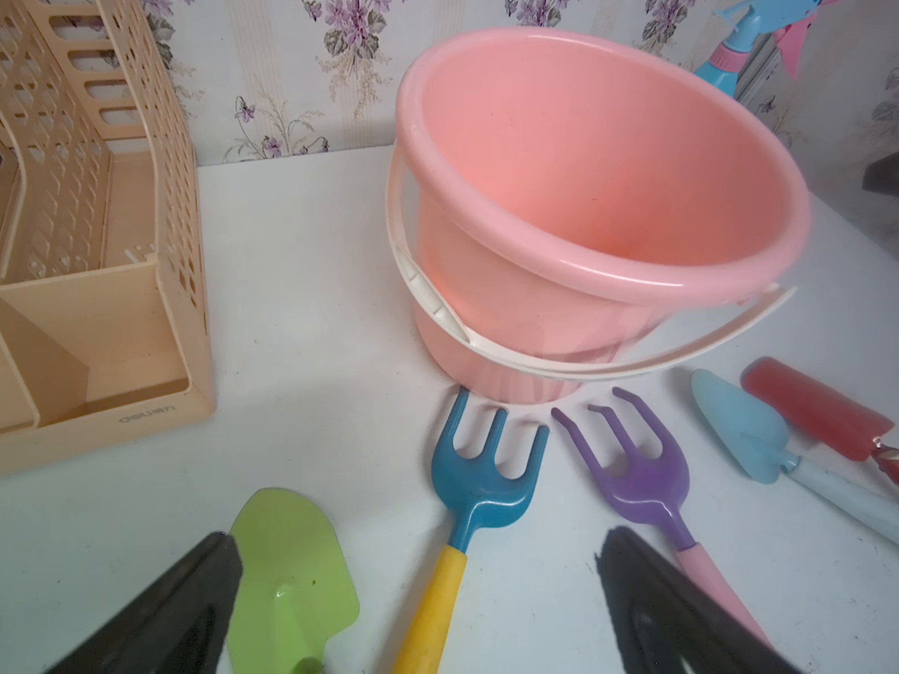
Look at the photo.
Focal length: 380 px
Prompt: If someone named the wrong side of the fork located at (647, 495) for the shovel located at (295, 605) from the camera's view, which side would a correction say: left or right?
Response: Left.

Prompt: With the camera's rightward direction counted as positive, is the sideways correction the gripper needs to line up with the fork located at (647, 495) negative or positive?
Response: Positive.

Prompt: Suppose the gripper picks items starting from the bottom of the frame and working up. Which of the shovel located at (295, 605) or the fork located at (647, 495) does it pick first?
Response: The shovel.

